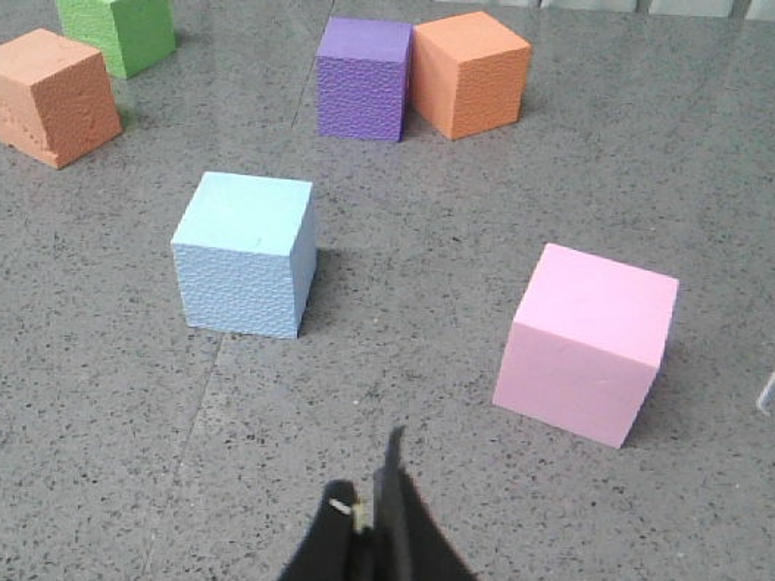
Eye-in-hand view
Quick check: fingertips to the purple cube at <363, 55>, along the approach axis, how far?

Around 42.3 cm forward.

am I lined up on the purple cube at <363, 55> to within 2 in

No

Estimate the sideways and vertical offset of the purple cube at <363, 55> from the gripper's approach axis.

Move the gripper 0.2 cm left and 7.6 cm up.

